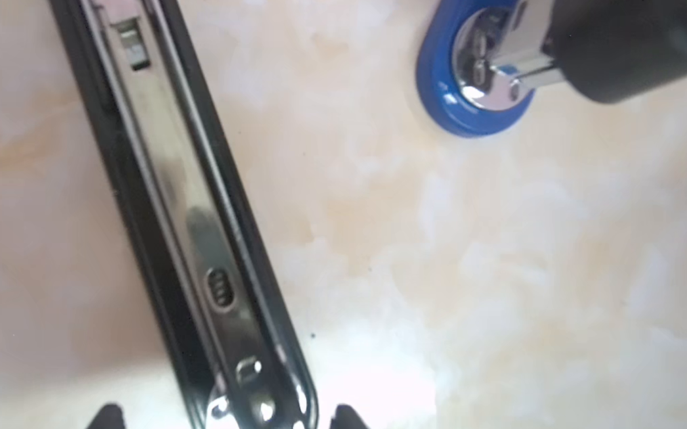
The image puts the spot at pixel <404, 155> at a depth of six inches.
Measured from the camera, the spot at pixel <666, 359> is eight inches away.
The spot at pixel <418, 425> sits six inches from the camera.
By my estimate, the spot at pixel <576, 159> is seven inches from the camera.
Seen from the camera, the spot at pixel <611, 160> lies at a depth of seven inches.
